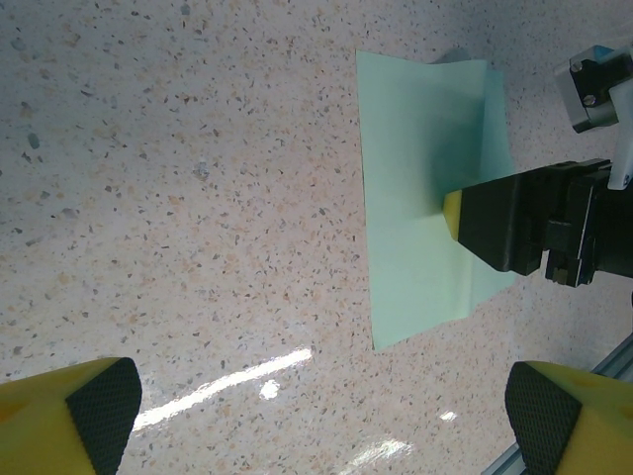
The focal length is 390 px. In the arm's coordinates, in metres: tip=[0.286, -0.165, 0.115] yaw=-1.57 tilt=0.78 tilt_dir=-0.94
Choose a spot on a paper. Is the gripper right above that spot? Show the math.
Paper: pixel (433, 134)
Going straight down, the gripper lands at: (181, 303)
Error right in the picture ≈ 0.180 m
Error up in the picture ≈ 0.099 m
Picture right, in the arm's axes = (cos(yaw), sin(yaw)) = (cos(-1.57), sin(-1.57)) = (0.001, -1.000)
Picture up, in the arm's axes = (-sin(yaw), cos(yaw)) = (1.000, 0.001)
Move = error right · picture right + error up · picture up = 0.180 · (0.001, -1.000) + 0.099 · (1.000, 0.001) = (0.099, -0.180) m
Goal = tip + move = (0.286, -0.165) + (0.099, -0.180) = (0.385, -0.345) m
Length of the move = √(0.099² + (-0.180)²) = 0.205 m
Lined up (within 0.02 m)? 0.205 ≥ 0.02, so no
